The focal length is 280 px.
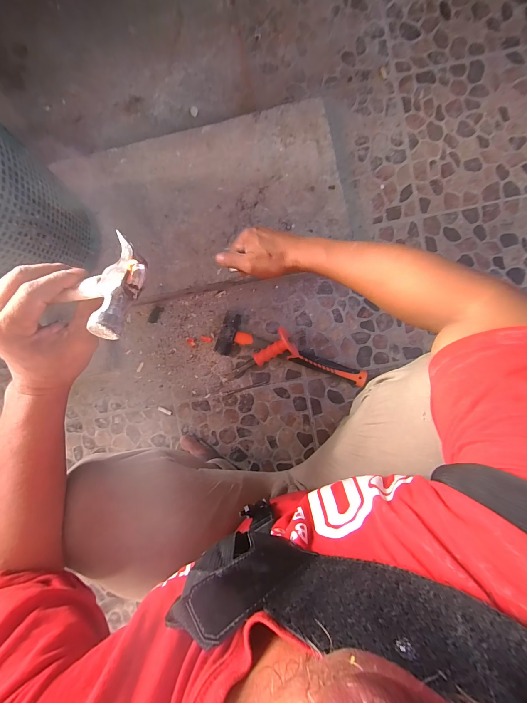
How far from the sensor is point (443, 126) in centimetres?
64.9

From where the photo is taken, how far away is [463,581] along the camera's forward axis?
0.558 ft

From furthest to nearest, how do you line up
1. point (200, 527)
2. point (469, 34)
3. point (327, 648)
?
point (469, 34) → point (200, 527) → point (327, 648)

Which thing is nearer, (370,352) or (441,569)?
(441,569)

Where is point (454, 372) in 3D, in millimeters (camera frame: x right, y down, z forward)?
(167, 18, 247)

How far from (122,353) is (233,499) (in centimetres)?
46.8

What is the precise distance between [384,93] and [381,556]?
88.7cm

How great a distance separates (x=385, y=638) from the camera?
0.533 ft

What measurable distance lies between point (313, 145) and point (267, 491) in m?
0.703

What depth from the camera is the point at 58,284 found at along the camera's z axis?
252 mm

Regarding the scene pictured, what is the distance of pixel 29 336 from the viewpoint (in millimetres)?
245

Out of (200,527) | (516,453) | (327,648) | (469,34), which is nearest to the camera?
(327,648)

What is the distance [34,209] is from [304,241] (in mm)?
426

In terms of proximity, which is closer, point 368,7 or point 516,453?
point 516,453

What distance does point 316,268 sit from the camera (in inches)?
15.16

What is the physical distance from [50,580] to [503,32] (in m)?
1.238

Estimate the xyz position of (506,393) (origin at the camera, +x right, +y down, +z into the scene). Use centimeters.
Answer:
(18.2, 3.2, 21.3)

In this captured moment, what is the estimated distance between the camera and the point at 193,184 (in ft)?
2.058

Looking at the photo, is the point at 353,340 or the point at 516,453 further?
the point at 353,340

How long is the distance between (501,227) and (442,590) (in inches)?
30.32

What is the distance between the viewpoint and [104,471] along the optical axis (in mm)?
345

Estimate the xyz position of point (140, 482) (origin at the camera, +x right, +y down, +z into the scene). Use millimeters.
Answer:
(-158, 168, 365)

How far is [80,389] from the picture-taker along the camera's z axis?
28.00 inches
